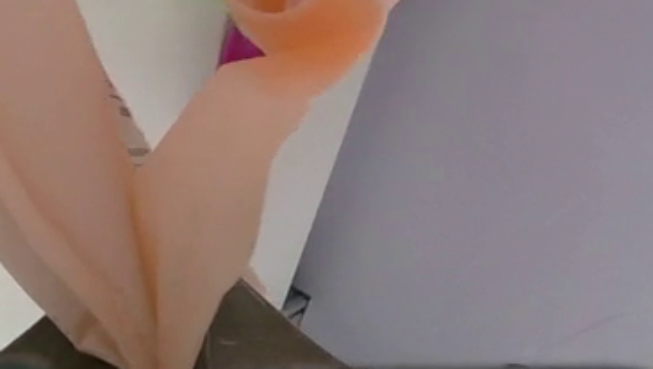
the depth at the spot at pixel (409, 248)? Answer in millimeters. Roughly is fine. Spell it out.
Eight hundred ninety-nine millimetres.
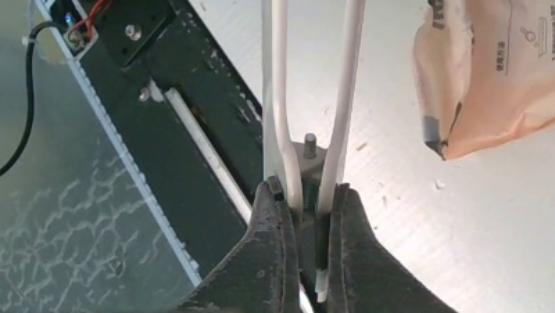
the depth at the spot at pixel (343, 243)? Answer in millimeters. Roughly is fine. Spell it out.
One hundred four millimetres.
